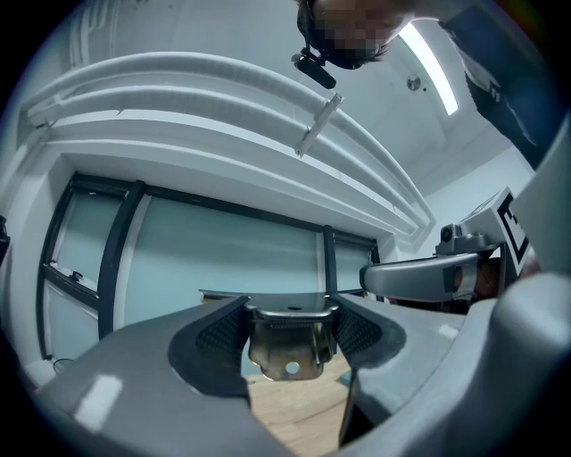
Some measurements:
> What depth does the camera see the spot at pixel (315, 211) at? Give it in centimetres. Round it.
105 centimetres
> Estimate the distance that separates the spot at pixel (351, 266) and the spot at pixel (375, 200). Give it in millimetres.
756 millimetres
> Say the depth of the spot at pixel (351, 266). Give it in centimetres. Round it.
138 centimetres
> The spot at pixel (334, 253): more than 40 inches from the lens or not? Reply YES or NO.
YES
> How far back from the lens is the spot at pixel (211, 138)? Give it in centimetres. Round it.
69 centimetres
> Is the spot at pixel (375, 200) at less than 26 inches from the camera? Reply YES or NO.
NO
